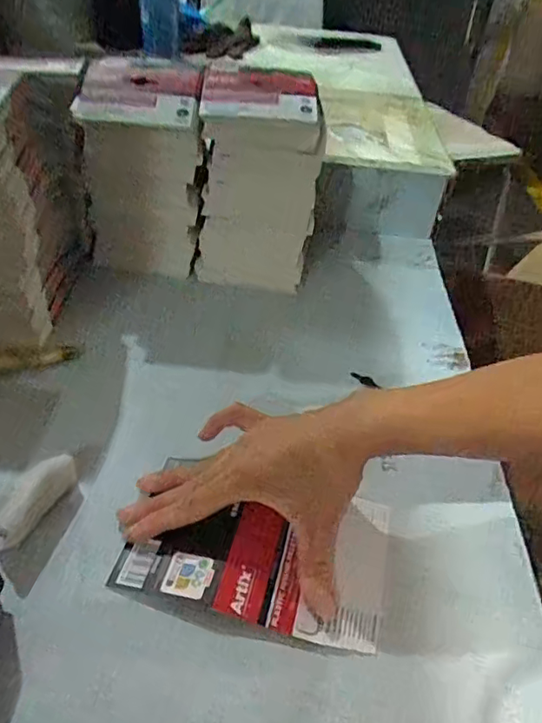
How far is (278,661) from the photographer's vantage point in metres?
0.300

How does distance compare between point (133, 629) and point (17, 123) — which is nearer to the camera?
point (133, 629)

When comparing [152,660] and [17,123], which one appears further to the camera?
[17,123]

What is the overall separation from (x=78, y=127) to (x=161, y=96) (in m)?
0.078

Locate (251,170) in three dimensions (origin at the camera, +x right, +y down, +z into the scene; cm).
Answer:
(-1.7, -16.9, 49.4)

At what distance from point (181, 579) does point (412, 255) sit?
46.4 cm

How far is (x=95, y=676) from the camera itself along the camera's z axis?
0.946 feet

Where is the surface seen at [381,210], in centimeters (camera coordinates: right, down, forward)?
(13.1, -17.8, 65.7)

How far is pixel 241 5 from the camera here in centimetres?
133.1

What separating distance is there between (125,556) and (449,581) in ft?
0.656

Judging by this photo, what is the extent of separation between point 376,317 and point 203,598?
0.332 metres

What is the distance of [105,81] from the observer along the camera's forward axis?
1.533 ft

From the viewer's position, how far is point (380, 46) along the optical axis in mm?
1054

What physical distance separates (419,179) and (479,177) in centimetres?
101.3

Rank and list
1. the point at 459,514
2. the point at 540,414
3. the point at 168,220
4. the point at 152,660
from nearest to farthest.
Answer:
the point at 152,660 < the point at 540,414 < the point at 459,514 < the point at 168,220

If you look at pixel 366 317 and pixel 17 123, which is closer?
pixel 17 123

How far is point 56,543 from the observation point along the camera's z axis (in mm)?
341

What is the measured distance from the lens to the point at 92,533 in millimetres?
347

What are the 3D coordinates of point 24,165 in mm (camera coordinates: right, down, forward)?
(-187, -148, 422)

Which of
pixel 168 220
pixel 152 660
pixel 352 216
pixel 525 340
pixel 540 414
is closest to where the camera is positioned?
pixel 152 660

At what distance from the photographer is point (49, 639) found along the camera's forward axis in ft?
0.982

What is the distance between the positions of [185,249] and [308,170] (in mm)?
142

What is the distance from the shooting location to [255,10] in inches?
53.38
